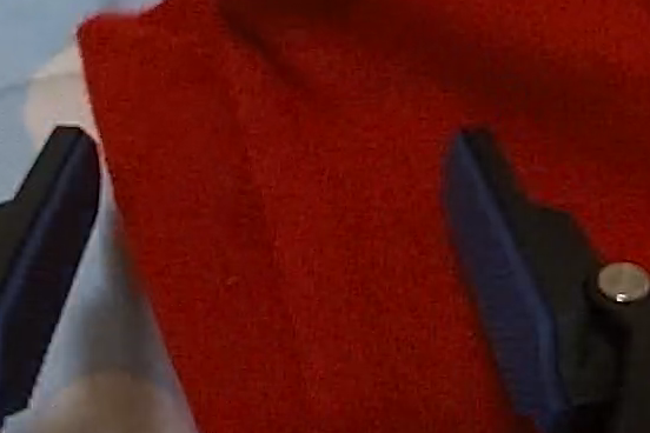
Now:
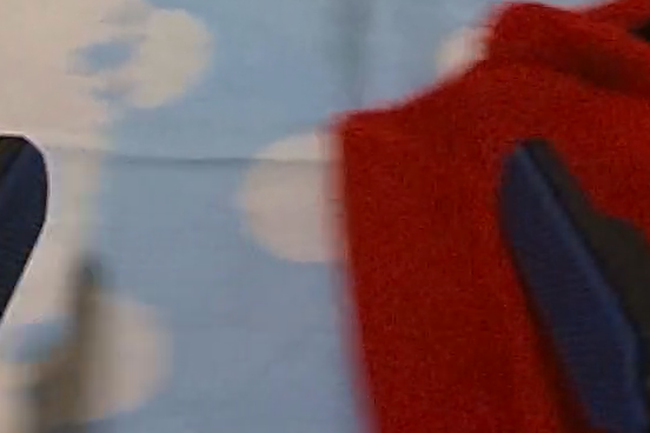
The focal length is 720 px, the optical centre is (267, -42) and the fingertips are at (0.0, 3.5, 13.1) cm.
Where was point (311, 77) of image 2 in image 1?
out of view
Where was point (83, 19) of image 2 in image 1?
out of view
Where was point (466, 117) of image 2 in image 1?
[200, 1]
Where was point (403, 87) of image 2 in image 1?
out of view
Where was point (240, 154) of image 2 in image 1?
[20, 79]
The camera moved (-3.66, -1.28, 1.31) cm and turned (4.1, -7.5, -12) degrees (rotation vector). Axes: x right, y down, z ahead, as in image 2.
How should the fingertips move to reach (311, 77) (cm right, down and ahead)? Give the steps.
Match in image 1: out of view, so can't triangulate
Depth by eye ≈ 16.2 cm
Right of the camera = (x − centre x) × depth / focal length = (311 − 267) × 16.2 / 720 = 1.0 cm
Down from the camera = (y − centre y) × depth / focal length = (77 − (-42)) × 16.2 / 720 = 2.7 cm
From the fingertips = (right, down, depth) − fingertips = (1.0, 2.7, 16.2) − (0.0, 3.5, 13.1) = (1.0, -0.8, 3.1) cm
If I closed now, would that point be between the fingertips? no
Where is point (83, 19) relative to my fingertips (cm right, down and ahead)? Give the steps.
Match in image 1: out of view, so can't triangulate
Depth by eye ≈ 17.6 cm
Right of the camera = (x − centre x) × depth / focal length = (83 − 267) × 17.6 / 720 = -4.5 cm
Down from the camera = (y − centre y) × depth / focal length = (19 − (-42)) × 17.6 / 720 = 1.5 cm
From the fingertips = (right, down, depth) − fingertips = (-4.5, 1.5, 17.6) − (0.0, 3.5, 13.1) = (-4.5, -2.0, 4.5) cm
If I closed now, would that point be between the fingertips? no
